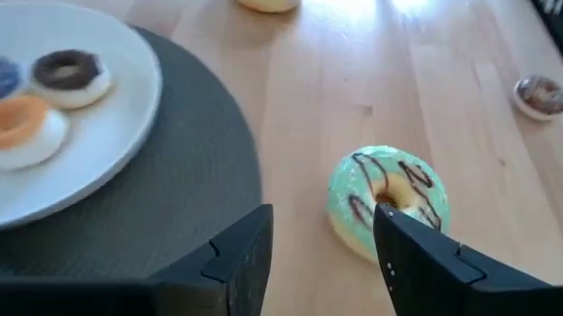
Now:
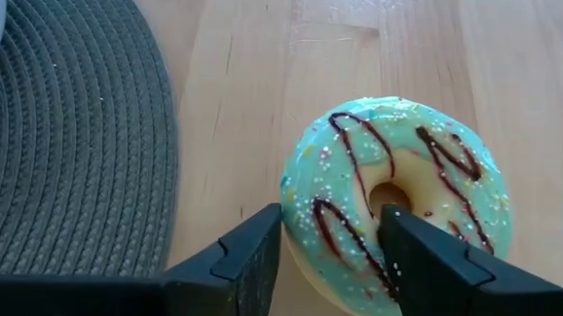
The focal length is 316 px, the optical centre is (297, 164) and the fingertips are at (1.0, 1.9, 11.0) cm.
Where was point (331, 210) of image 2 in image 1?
[358, 201]
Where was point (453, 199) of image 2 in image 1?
[419, 197]
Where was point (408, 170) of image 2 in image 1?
[395, 183]
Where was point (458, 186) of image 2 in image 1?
[421, 190]
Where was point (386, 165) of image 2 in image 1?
[383, 179]
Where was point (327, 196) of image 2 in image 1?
[355, 194]
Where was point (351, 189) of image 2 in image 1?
[366, 190]
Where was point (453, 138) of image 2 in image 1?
[417, 167]
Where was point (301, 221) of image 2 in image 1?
[342, 206]
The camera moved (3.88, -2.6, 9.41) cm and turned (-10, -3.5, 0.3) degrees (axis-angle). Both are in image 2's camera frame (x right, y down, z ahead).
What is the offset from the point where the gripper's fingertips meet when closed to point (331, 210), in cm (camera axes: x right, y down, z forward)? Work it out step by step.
In image 1: (358, 201)
Lens distortion: small
With the camera's turn undone = (358, 201) rotated by (10, 3.5, -0.3) degrees = (378, 145)
Disparity in y = 145 - 210 = -65 px
Pixels from centre = 145 - 164 = -19 px
Depth = (focal length * move down - pixels from centre * move ahead) / disparity = (316 * (-2.6) - (-19) * 9.41) / (-65) = (-821.6 - (-178.79)) / (-65) = -642.81 / (-65) = 9.9 cm
Right of the camera = (x - centre x) * depth / focal length = (331 - 297) * 9.9 / 316 = 1.1 cm
Down from the camera = (y - centre y) * depth / focal length = (210 - 164) * 9.9 / 316 = 1.4 cm
Offset = (right, down, depth) - fingertips = (1.1, 1.4, 9.9) - (1.0, 1.9, 11.0) = (0.1, -0.5, -1.1) cm
Between the fingers? yes
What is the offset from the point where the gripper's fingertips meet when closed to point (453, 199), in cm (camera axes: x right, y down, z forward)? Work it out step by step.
In image 1: (419, 197)
Lens distortion: small
With the camera's turn undone = (419, 197) rotated by (10, 3.5, -0.3) degrees = (441, 141)
Disparity in y = 141 - 199 = -58 px
Pixels from centre = 141 - 164 = -23 px
Depth = (focal length * move down - pixels from centre * move ahead) / disparity = (316 * (-2.6) - (-23) * 9.41) / (-58) = (-821.6 - (-216.43)) / (-58) = -605.17 / (-58) = 10.4 cm
Right of the camera = (x - centre x) * depth / focal length = (453 - 297) * 10.4 / 316 = 5.1 cm
Down from the camera = (y - centre y) * depth / focal length = (199 - 164) * 10.4 / 316 = 1.2 cm
Offset = (right, down, depth) - fingertips = (5.1, 1.2, 10.4) - (1.0, 1.9, 11.0) = (4.1, -0.7, -0.6) cm
Between the fingers? maybe
